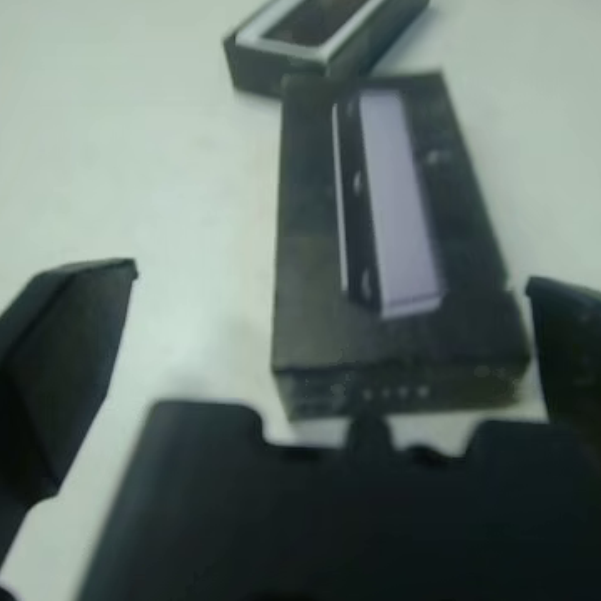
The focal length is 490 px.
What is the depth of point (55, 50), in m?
0.243
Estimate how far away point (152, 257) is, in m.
0.152
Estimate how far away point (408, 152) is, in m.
0.138
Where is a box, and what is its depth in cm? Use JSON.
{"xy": [398, 318], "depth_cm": 10.4}
